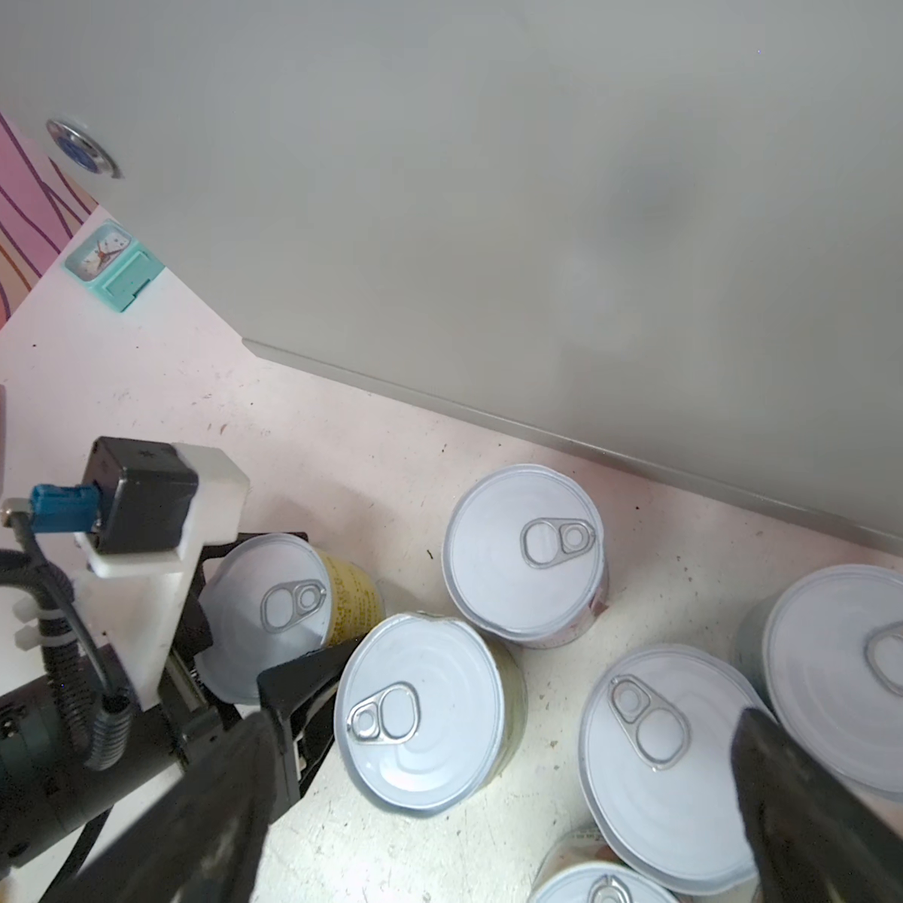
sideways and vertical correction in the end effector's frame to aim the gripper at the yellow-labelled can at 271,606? left by 10.6 centimetres; down by 8.7 centimetres
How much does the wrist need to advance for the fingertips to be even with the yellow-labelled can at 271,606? 12.7 centimetres
